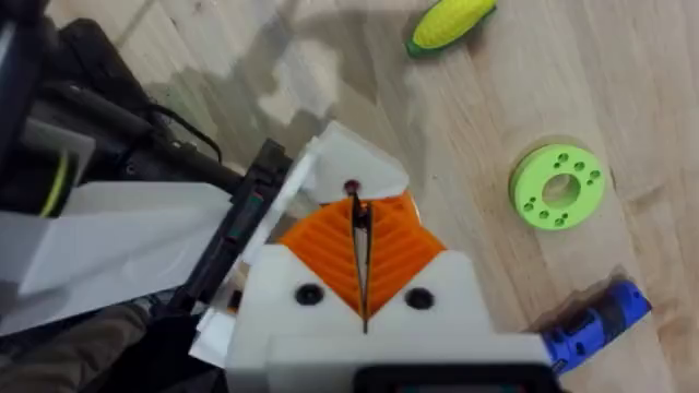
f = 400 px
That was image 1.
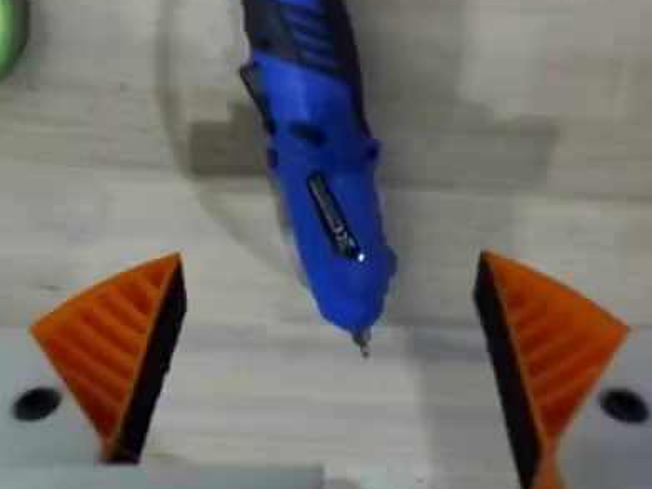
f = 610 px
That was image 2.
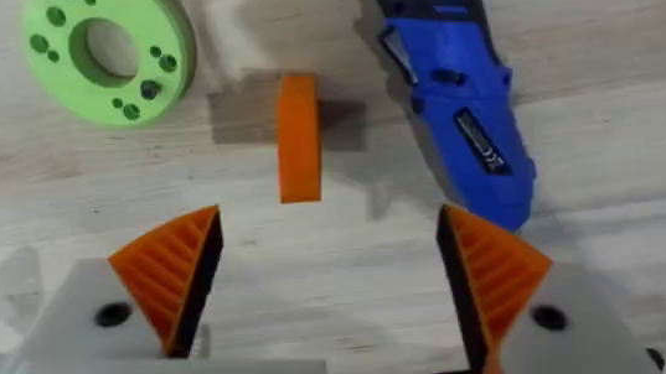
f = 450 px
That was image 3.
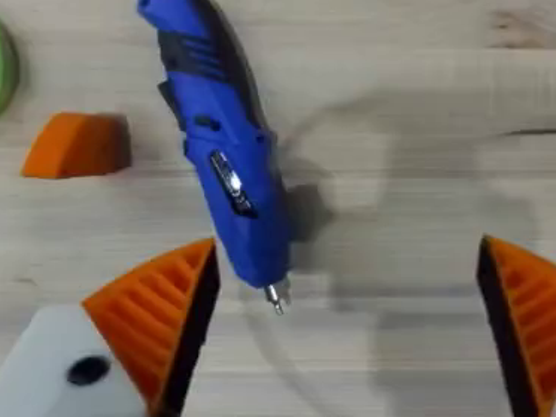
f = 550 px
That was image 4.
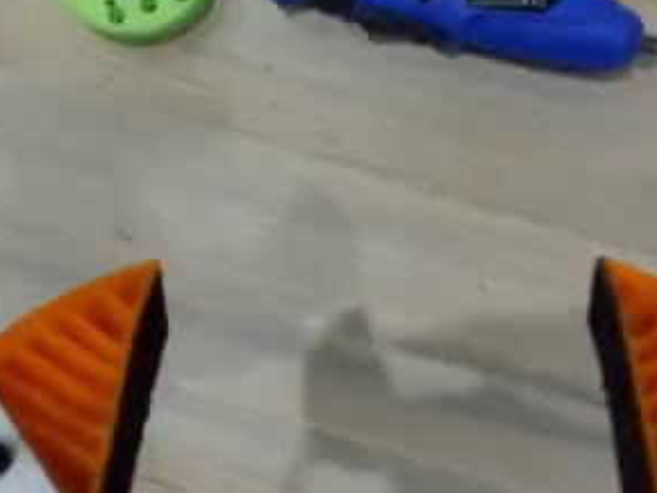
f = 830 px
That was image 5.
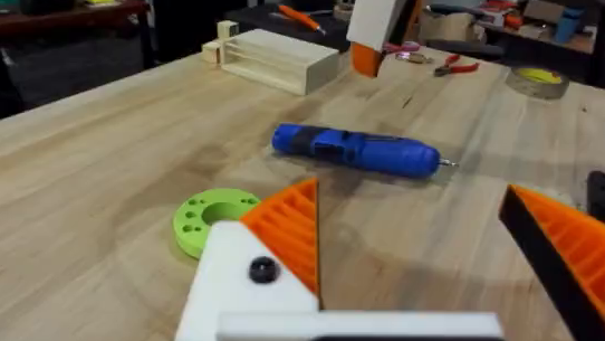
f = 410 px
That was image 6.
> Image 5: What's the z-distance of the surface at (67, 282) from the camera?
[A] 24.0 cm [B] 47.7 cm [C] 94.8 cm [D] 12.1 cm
B
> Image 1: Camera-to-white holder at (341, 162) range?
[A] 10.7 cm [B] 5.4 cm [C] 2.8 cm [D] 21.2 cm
D
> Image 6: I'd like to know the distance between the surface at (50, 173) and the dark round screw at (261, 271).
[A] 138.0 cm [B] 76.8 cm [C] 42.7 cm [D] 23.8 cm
C
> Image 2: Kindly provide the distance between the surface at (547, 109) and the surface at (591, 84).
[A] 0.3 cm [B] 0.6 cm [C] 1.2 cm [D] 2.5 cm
D
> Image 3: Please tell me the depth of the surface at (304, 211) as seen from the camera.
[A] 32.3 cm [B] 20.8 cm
A
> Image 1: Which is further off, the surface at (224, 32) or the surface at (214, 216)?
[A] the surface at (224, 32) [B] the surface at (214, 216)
A
